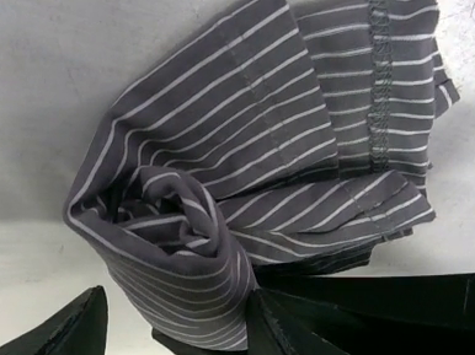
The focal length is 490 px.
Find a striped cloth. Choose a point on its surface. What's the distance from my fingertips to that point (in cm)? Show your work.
Where the fingertips would meet: pixel (178, 297), depth ≈ 14.9 cm
Striped cloth: pixel (266, 150), depth ≈ 15.2 cm
Ahead = object depth - fingertip depth = 15.2 - 14.9 = 0.3 cm
Right of the fingertips ≈ 2.8 cm
Down from the fingertips ≈ -4.6 cm
Distance = sqrt(ahead^2 + right^2 + down^2) = sqrt(0.3^2 + 2.8^2 + (-4.6)^2) = 5.4 cm
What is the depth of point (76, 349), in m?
0.110
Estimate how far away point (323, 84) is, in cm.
14.4
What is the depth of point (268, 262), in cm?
16.7
